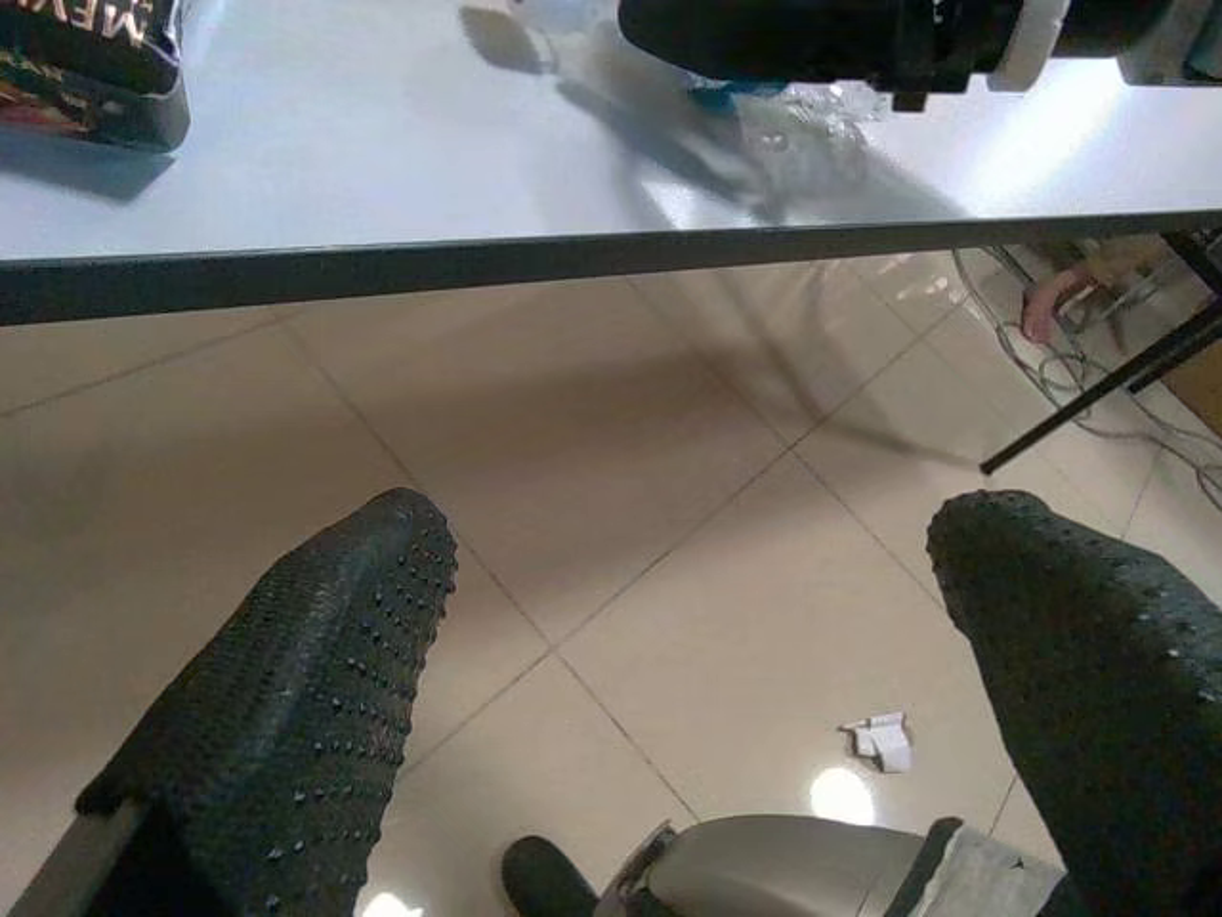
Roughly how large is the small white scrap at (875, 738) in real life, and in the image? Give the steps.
Physical span ≈ 6.8 cm
Opposite edges: (870, 717), (884, 772)
Span in the image = √((884 − 870)² + (772 − 717)²) = 57 px
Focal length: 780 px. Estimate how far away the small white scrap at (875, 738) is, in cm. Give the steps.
Distance = focal length × physical span / span in the image = 780 × 6.8 / 57 = 93.1 cm
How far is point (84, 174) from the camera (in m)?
0.14
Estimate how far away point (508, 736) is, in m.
0.81
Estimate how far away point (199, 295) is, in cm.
14.6
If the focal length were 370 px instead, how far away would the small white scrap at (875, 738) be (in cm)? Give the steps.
Distance = focal length × physical span / span in the image = 370 × 6.8 / 57 = 44.1 cm
